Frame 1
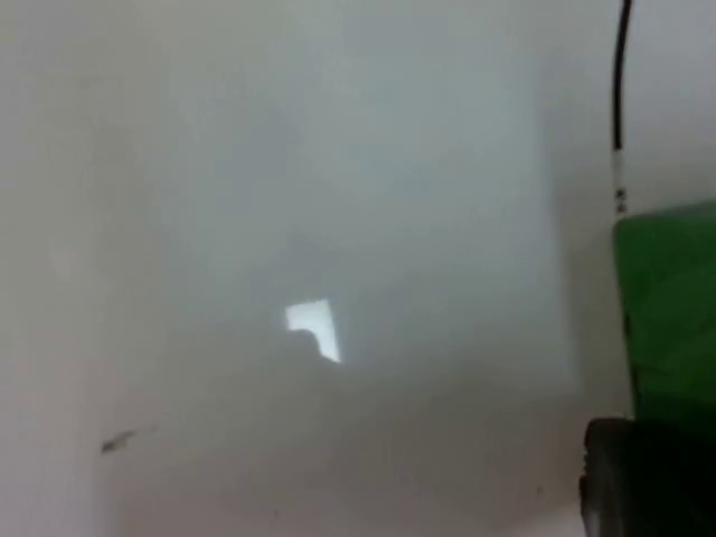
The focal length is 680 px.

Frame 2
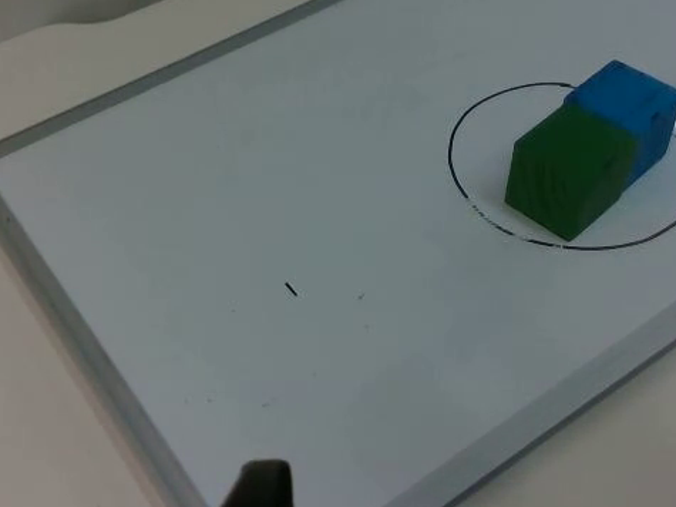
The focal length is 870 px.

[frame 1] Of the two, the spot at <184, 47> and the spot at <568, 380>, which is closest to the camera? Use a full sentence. Of the spot at <184, 47> and the spot at <568, 380>, the lower depth value goes to the spot at <184, 47>.
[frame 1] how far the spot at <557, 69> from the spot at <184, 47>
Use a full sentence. A straight line from the spot at <557, 69> to the spot at <184, 47> would be 70 millimetres long.
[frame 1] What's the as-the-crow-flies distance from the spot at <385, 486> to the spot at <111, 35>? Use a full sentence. Going straight from the spot at <385, 486> to the spot at <111, 35> covers 86 millimetres.
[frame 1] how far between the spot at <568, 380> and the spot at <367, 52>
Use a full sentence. The real-world distance between the spot at <568, 380> and the spot at <367, 52> is approximately 72 millimetres.
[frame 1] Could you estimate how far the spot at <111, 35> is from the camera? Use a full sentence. The range from the camera to the spot at <111, 35> is 105 millimetres.
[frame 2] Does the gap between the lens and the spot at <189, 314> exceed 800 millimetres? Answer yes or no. No
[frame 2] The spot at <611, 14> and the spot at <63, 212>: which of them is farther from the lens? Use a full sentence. Depth comparison of the spot at <611, 14> and the spot at <63, 212>: the farther is the spot at <611, 14>.
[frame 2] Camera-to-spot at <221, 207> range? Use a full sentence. Relative to the camera, the spot at <221, 207> sits at a depth of 553 millimetres.
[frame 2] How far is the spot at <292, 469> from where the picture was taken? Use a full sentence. The spot at <292, 469> has a depth from the camera of 424 millimetres.
